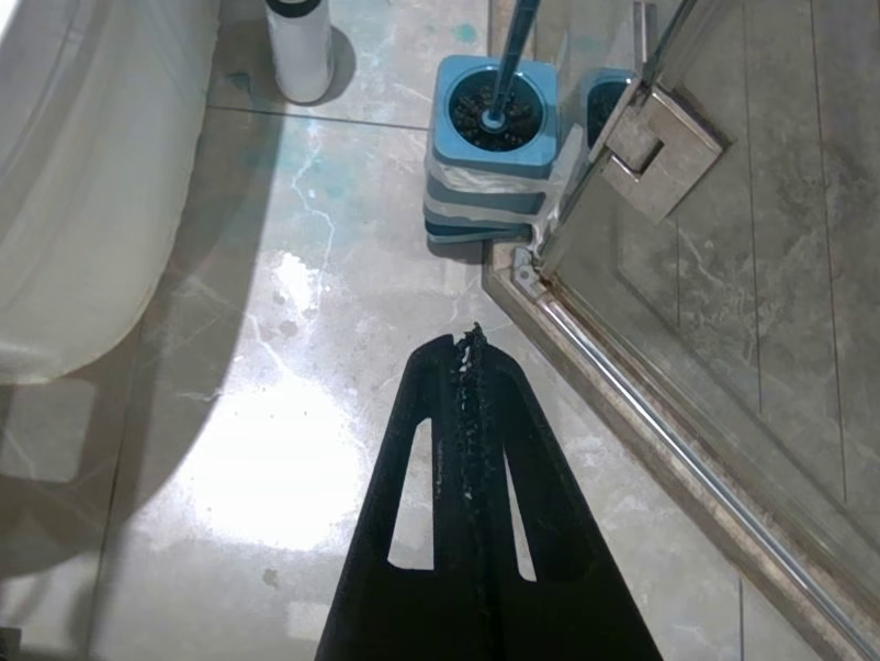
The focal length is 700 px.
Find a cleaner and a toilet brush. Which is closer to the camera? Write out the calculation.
Cleaner: at (299, 51), depth ~ 68.2 cm
Toilet brush: at (514, 45), depth ~ 49.8 cm
Depths: 49.8 < 68.2
Closer to the camera: toilet brush
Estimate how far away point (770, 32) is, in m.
0.33
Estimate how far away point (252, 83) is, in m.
0.77
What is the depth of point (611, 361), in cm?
66.9
